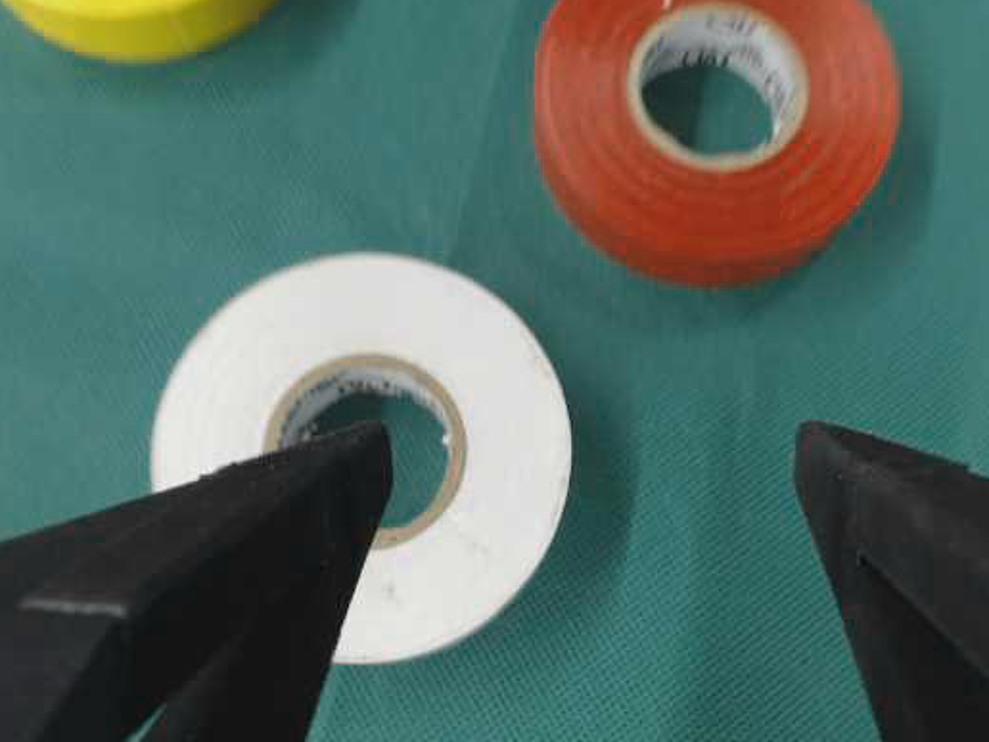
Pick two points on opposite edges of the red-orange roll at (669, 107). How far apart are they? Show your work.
Actual size ≈ 7.3 cm
Edges: (535, 107), (897, 107)
Size in pixels = 897 - 535 = 362 px
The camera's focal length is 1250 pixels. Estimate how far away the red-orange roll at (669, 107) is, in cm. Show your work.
Distance from the camera = focal length * actual size / size in pixels = 1250 * 7.3 / 362 = 25.2 cm
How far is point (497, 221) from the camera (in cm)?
26.0
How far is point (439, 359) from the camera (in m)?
0.232
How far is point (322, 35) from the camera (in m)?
0.268
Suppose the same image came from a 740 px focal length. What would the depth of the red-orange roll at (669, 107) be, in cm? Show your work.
Distance from the camera = focal length * actual size / size in pixels = 740 * 7.3 / 362 = 14.9 cm
